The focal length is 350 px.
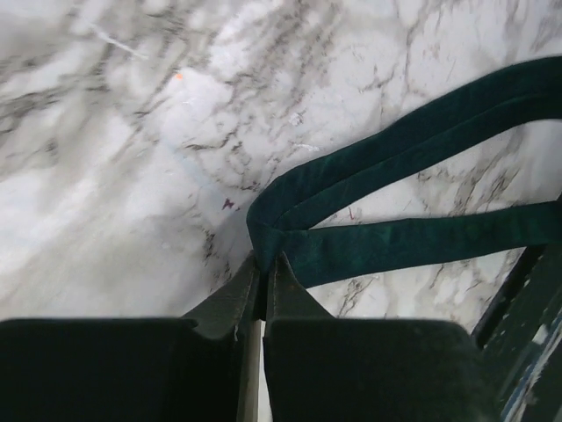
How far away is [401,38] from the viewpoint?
222 mm

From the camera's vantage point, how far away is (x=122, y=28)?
160 millimetres

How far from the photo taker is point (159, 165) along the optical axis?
0.171 meters

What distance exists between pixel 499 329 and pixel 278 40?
277mm

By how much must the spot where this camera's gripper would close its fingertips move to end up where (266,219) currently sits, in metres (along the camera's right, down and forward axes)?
(-0.003, -0.017, 0.046)

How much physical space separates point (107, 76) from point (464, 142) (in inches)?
9.05

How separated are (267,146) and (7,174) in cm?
12.1

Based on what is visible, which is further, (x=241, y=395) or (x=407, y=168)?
(x=407, y=168)

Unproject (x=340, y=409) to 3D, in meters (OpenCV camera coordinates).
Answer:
(0.005, 0.017, 0.030)

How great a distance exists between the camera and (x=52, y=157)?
153 millimetres

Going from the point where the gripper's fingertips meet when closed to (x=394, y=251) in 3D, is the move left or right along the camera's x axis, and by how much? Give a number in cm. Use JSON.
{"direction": "right", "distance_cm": 8.0}

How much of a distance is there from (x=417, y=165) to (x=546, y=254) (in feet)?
0.554

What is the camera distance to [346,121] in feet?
0.689

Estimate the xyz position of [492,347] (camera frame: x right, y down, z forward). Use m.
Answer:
(0.170, 0.108, 0.278)

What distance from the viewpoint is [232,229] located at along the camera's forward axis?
188 mm

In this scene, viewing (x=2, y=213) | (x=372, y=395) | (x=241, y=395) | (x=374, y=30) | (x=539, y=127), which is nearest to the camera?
(x=372, y=395)

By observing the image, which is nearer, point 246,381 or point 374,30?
point 246,381

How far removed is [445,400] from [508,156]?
0.973 ft

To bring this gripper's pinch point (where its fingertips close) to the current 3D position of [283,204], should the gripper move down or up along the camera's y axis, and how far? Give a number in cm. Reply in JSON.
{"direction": "up", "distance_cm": 2.5}

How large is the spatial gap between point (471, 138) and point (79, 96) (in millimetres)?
249

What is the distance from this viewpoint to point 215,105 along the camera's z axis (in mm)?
179

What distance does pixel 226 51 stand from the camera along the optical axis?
180mm

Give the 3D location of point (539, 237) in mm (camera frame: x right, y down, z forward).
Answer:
(209, 18, 279)

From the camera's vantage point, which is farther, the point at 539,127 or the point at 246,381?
the point at 539,127

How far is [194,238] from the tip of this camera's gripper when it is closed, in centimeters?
5.1

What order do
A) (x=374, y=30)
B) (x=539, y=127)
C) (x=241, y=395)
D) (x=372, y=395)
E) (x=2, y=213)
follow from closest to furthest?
1. (x=372, y=395)
2. (x=241, y=395)
3. (x=2, y=213)
4. (x=374, y=30)
5. (x=539, y=127)

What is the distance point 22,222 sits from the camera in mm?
150
